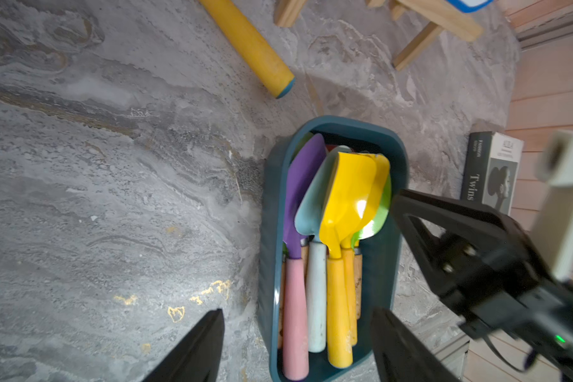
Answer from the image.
In a y-up frame laid over the photo, is the y component of the offset vector from the pink handle at (295, 314) toward the purple blade at (302, 185) positive or negative?
=> positive
Reading the picture downward from its upper edge, which comes last, the pink handle at (295, 314) or the purple blade at (302, 185)?
=> the pink handle
